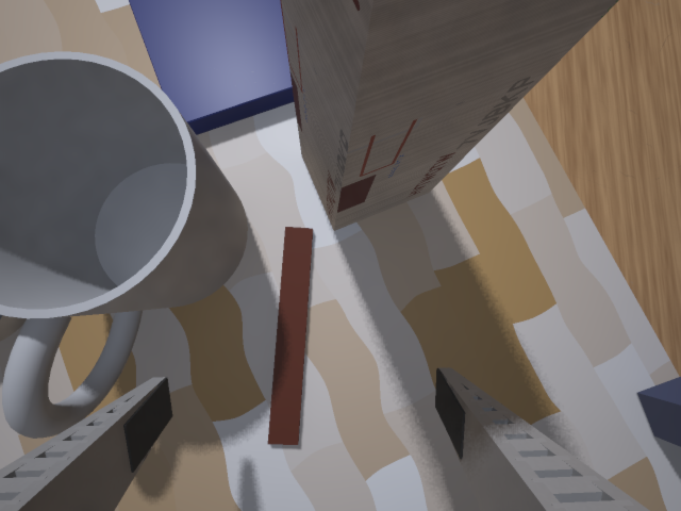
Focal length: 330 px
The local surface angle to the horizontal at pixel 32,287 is 89 degrees.
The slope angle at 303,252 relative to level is 0 degrees.
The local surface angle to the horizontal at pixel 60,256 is 89 degrees.
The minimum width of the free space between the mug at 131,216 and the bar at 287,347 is 1.9 centimeters.
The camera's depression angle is 81 degrees.
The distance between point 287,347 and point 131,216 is 10.0 centimeters.
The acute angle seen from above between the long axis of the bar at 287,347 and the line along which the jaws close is 85 degrees.
